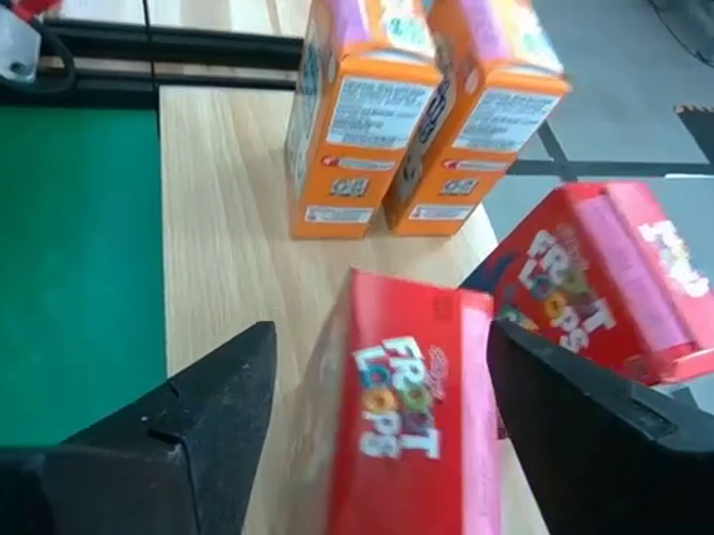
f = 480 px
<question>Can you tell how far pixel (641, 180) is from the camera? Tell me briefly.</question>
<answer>182.2 cm, roughly.</answer>
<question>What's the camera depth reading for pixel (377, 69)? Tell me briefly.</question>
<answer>17.7 cm, roughly.</answer>
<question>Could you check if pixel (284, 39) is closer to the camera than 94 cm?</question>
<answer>yes</answer>
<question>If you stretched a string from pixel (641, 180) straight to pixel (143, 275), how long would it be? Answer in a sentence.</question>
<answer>It comes to 197.5 cm.</answer>
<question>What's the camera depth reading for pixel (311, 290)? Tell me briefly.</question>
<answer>About 26.0 cm.</answer>
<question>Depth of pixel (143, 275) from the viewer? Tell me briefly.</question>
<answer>Roughly 28.6 cm.</answer>
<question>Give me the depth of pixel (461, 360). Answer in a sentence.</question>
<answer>Its depth is about 12.9 cm.</answer>
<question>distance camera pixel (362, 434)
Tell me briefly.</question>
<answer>11.7 cm from the camera.</answer>
